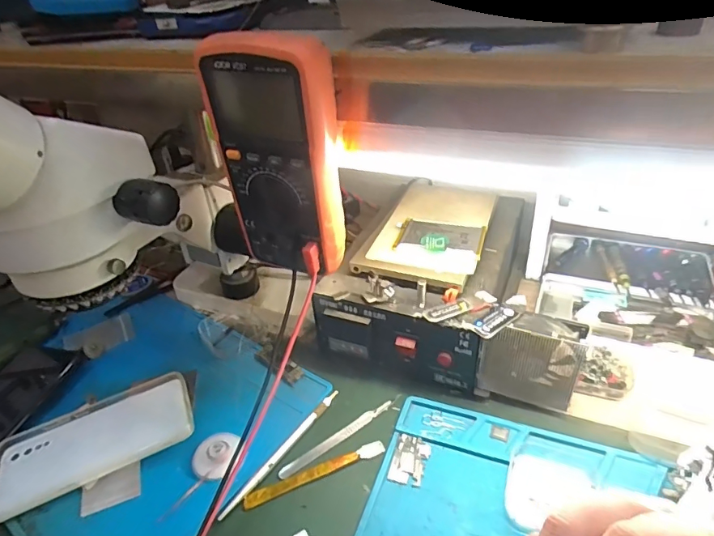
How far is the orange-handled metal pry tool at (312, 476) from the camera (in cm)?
38.6
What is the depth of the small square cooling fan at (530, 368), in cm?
41.4
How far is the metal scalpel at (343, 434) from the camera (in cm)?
41.7
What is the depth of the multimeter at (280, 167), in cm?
34.5
